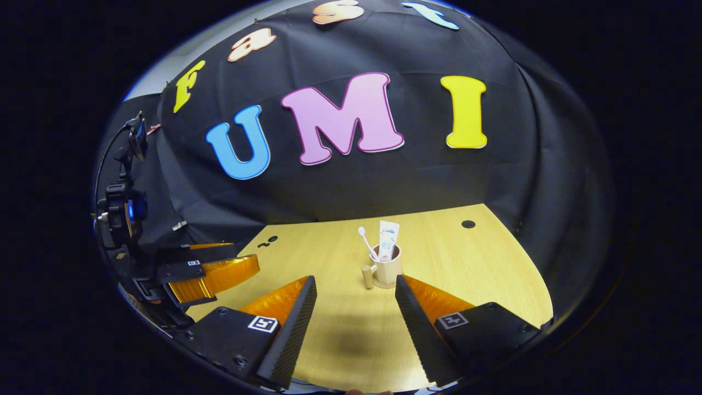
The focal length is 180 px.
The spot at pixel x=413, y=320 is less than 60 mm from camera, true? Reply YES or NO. NO
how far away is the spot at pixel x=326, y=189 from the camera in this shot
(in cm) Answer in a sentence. The estimated depth of the spot at pixel x=326, y=189 from the camera is 67.5 cm.
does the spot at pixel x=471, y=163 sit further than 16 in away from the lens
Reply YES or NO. YES
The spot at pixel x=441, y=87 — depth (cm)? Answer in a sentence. The z-distance from the camera to the spot at pixel x=441, y=87 is 38.5 cm.
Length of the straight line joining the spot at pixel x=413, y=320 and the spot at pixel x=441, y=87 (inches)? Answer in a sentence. The spot at pixel x=413, y=320 and the spot at pixel x=441, y=87 sit about 24.6 in from each other.
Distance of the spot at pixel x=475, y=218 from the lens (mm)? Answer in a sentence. The estimated depth of the spot at pixel x=475, y=218 from the camera is 544 mm.
